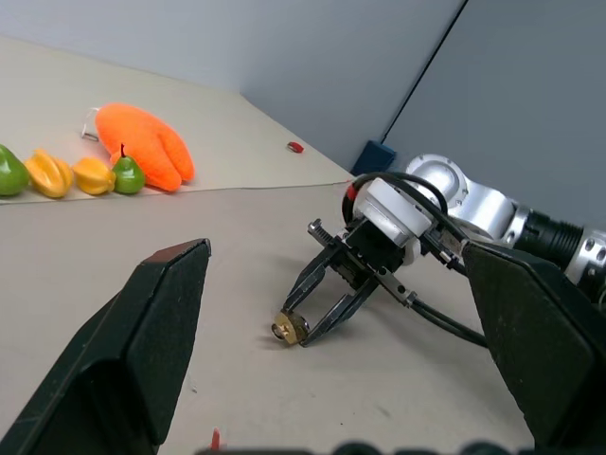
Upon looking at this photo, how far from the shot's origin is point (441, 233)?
276mm

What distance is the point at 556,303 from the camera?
6.6 centimetres

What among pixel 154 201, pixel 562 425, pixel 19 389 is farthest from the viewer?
pixel 154 201

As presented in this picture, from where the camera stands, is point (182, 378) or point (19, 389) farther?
point (19, 389)

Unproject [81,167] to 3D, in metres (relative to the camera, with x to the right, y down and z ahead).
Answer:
(-0.198, -0.055, 0.328)

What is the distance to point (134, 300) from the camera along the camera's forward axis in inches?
2.62

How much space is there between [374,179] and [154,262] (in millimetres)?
230

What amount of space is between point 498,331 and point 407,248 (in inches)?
8.36

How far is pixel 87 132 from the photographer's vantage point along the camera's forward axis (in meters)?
0.410

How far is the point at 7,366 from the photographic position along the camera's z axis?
0.603ft

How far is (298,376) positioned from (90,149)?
331 mm

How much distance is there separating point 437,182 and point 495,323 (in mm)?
216

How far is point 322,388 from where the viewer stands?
263mm

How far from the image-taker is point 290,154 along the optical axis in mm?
726

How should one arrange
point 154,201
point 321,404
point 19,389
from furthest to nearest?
point 154,201, point 321,404, point 19,389

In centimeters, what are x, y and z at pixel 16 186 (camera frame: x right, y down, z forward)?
(-22.2, -3.3, 28.3)

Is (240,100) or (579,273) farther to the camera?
(240,100)

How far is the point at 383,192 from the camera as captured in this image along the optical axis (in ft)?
0.911

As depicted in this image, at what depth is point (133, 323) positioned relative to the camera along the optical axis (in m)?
0.062

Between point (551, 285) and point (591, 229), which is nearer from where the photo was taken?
point (551, 285)

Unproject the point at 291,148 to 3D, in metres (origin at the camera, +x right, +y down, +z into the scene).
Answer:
(-0.028, -0.166, 0.765)

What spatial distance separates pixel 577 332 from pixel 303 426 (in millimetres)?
205

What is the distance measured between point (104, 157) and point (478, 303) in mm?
410
